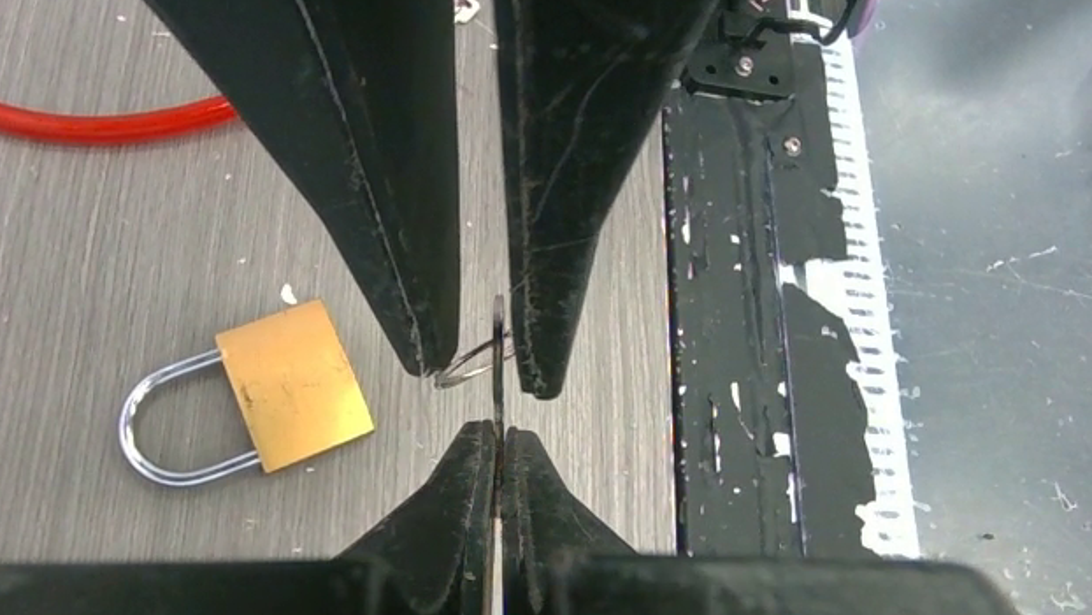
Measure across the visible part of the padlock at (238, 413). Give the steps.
True size ≈ 5.6 cm
Endpoints: (215, 350), (259, 467)
Size in the image = √((259 − 215)² + (467 − 350)²) = 125 px
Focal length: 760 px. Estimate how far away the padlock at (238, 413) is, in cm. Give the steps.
Depth = focal length × true size ÷ size in the image = 760 × 5.6 ÷ 125 = 34.0 cm
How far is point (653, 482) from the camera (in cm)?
36.8
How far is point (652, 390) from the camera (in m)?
0.382
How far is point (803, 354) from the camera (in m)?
0.403
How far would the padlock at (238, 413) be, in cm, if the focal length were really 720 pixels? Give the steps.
Depth = focal length × true size ÷ size in the image = 720 × 5.6 ÷ 125 = 32.3 cm
